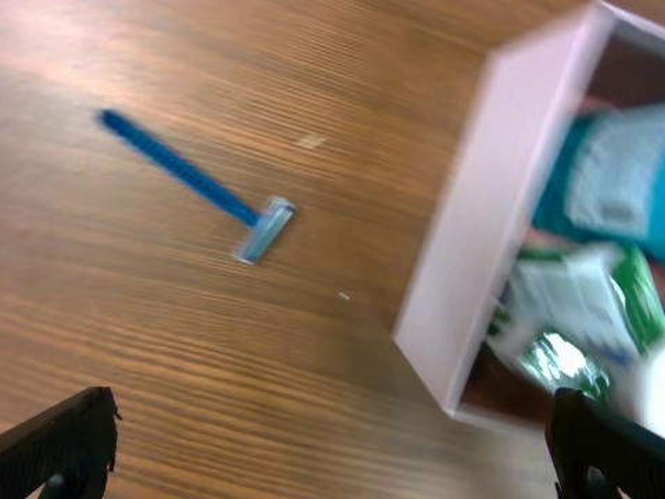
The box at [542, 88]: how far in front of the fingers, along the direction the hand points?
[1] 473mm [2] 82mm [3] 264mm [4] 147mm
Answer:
[4] 147mm
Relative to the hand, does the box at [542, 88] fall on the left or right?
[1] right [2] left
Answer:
[1] right
